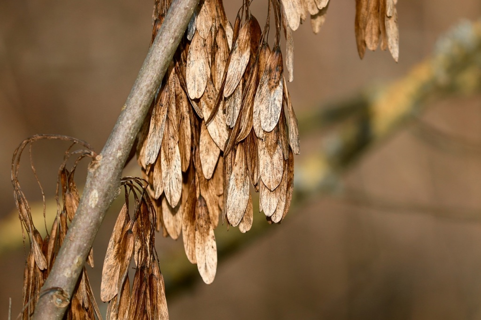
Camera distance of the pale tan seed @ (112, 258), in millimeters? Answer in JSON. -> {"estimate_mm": 252}
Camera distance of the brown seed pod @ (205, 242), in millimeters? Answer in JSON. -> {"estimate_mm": 261}
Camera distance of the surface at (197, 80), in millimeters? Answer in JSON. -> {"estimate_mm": 254}
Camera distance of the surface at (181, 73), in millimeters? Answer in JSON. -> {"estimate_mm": 262}
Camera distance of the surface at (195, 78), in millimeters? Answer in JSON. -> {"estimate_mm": 254}
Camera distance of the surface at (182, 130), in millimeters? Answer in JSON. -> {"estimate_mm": 262}
